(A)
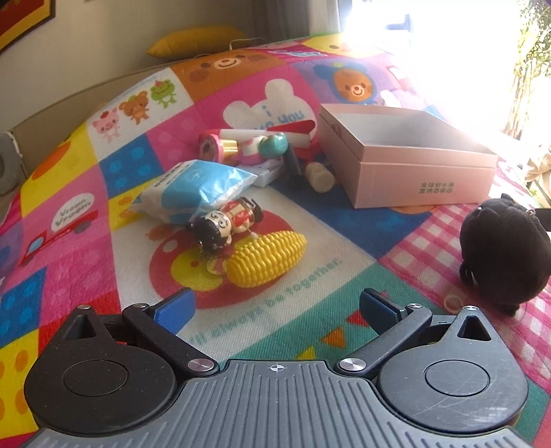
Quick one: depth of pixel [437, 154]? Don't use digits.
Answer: twenty-two centimetres
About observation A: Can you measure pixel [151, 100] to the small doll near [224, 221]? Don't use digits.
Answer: thirty-three centimetres
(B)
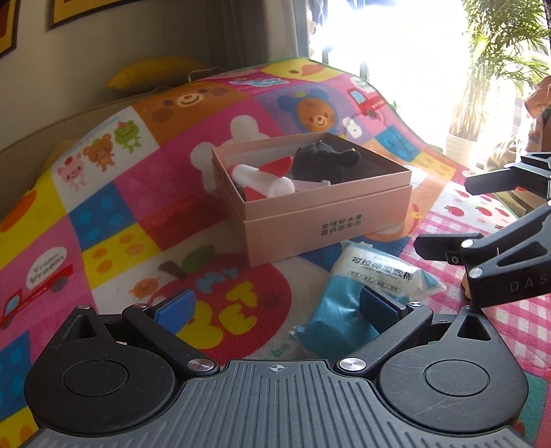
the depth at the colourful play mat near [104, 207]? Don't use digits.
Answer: thirty-three centimetres
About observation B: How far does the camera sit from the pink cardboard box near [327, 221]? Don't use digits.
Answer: twenty-five centimetres
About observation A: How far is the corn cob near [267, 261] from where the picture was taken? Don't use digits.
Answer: seventeen centimetres
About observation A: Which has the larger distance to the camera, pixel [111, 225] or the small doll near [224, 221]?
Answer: pixel [111, 225]
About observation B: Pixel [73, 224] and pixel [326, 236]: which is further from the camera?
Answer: pixel [73, 224]
